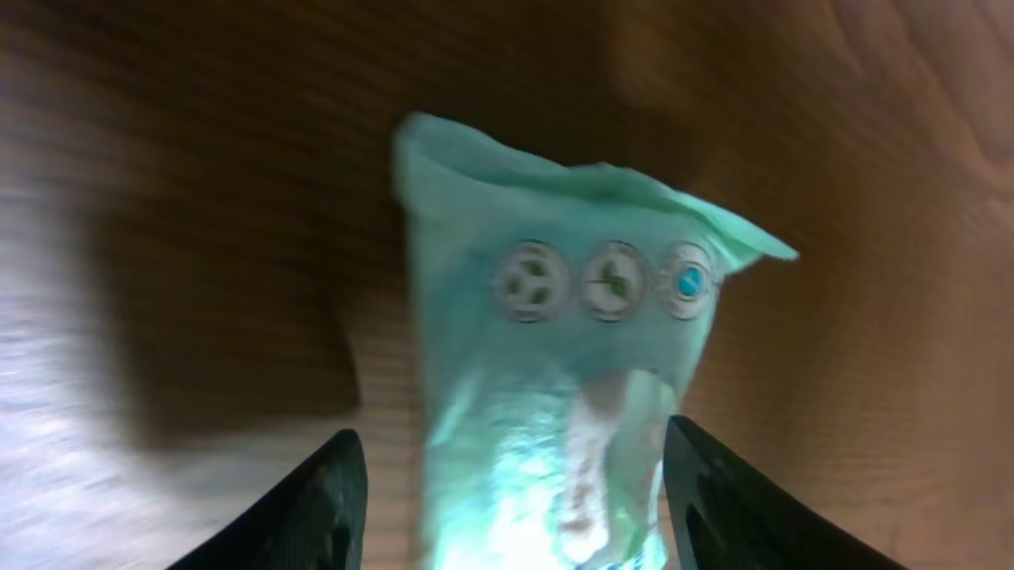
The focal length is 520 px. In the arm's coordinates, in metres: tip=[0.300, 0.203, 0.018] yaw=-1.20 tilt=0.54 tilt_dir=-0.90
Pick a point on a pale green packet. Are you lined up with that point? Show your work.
Pale green packet: pixel (575, 260)
Where the gripper would land: (462, 428)
Gap right in the image ≈ 0.023 m
Gap up in the image ≈ 0.035 m
Image right, in the arm's axes = (cos(yaw), sin(yaw)) = (cos(-1.20), sin(-1.20)) = (0.362, -0.932)
Image up, in the arm's axes = (-sin(yaw), cos(yaw)) = (0.932, 0.362)
Move = gap right · image right + gap up · image up = 0.023 · (0.362, -0.932) + 0.035 · (0.932, 0.362) = (0.041, -0.009) m
Target = tip + move = (0.300, 0.203) + (0.041, -0.009) = (0.341, 0.194) m
Distance to move = √(0.041² + (-0.009)²) = 0.042 m
Lined up (within 0.02 m)? 0.042 ≥ 0.02, so no
